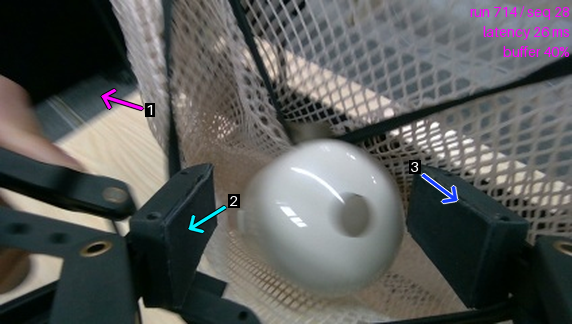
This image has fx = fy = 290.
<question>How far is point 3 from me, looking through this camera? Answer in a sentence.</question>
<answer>I'd estimate 7.2 cm.</answer>
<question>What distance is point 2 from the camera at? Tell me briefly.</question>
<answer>About 8.3 cm from the camera.</answer>
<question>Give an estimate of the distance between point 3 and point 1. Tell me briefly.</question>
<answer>About 132.8 cm apart.</answer>
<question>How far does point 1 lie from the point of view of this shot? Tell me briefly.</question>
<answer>About 113.5 cm.</answer>
